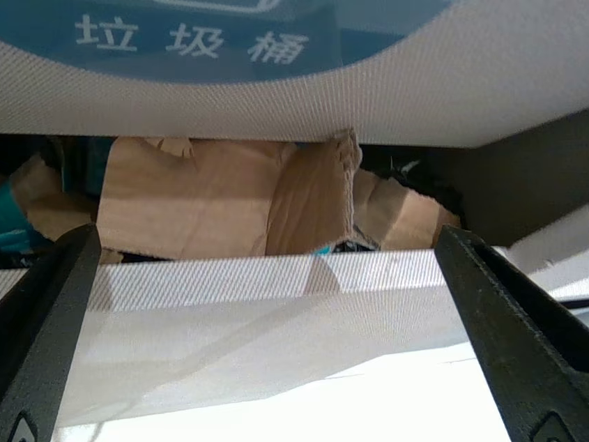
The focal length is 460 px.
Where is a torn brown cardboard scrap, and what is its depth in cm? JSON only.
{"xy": [281, 182], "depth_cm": 21.2}
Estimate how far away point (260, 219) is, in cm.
21.1
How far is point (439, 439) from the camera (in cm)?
75.8
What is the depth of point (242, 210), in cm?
20.9
